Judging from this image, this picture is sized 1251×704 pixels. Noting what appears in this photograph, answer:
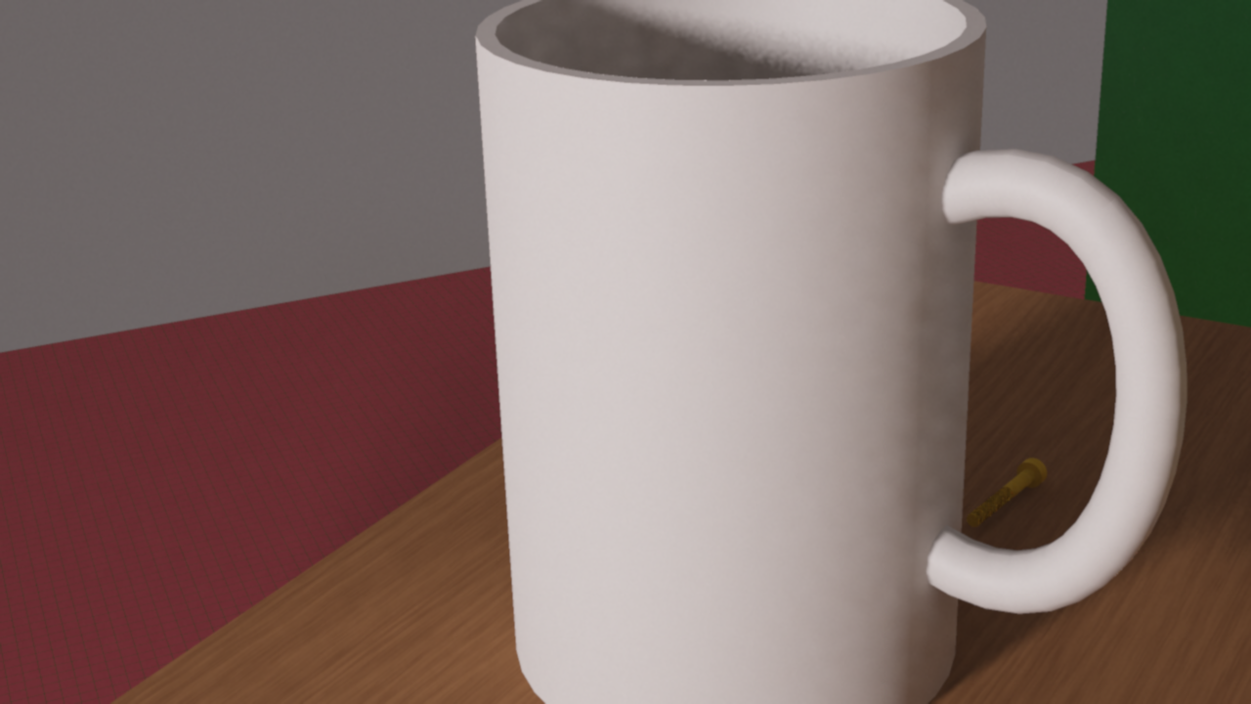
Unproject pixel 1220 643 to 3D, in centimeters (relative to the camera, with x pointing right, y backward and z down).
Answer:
(10.5, -30.7, 5.2)

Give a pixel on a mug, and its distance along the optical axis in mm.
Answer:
(774,346), 251 mm

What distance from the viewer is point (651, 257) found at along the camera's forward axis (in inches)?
9.77

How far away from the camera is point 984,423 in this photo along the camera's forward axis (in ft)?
1.29

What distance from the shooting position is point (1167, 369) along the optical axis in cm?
24.8

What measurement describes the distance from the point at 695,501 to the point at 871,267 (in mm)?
44

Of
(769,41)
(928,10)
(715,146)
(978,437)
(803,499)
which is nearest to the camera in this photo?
(715,146)

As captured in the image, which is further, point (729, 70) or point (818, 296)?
point (729, 70)

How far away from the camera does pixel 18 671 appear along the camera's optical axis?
10.728 ft

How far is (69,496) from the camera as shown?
154.37 inches

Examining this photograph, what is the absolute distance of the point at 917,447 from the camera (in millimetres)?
269

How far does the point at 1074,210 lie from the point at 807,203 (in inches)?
1.50

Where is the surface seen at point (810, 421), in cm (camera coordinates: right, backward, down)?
(2.7, -25.7, 1.0)

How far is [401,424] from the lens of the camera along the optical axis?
4210mm

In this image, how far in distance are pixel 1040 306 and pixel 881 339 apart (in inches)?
8.31

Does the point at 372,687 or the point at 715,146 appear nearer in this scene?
the point at 715,146

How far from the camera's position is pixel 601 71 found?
0.31 metres

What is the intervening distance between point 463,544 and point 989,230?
5159 mm
